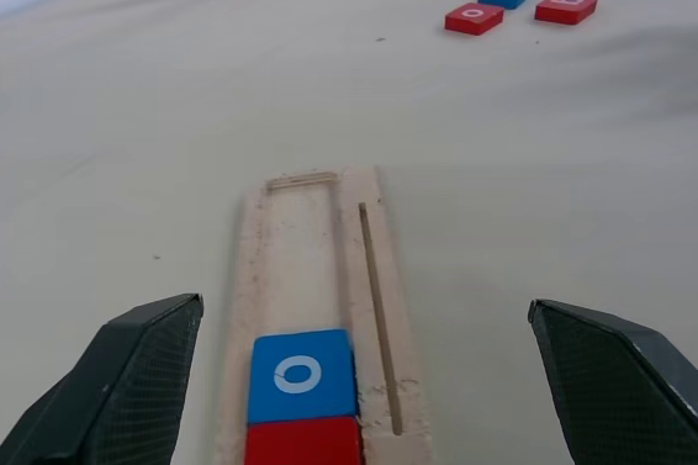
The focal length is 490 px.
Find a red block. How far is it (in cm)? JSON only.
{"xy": [564, 9], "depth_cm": 35.6}
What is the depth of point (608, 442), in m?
0.075
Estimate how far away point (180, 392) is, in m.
0.089
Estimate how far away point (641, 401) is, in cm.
6.8
